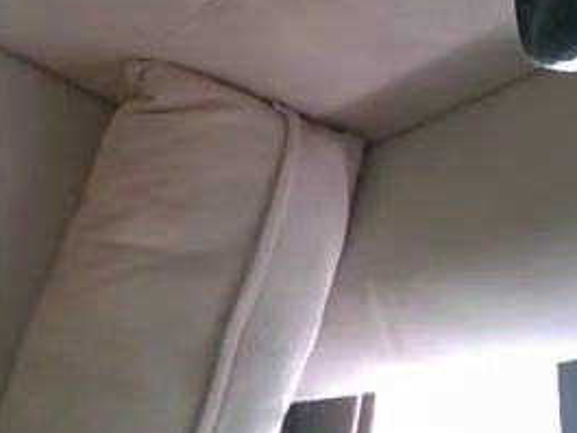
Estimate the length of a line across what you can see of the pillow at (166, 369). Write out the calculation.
Actual size ~ 26.1 cm
Edge pixels: (31, 322), (284, 411)
Apparent size = sqrt((284 - 31)**2 + (411 - 322)**2) = 268 px
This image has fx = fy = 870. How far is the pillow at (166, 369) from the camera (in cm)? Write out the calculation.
Depth = focal length * actual size / apparent size = 870 * 26.1 / 268 = 84.7 cm
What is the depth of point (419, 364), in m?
0.937
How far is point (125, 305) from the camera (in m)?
0.809
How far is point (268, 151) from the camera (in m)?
0.849
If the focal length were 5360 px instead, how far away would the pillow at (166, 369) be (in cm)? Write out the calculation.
Depth = focal length * actual size / apparent size = 5360 * 26.1 / 268 = 522.0 cm
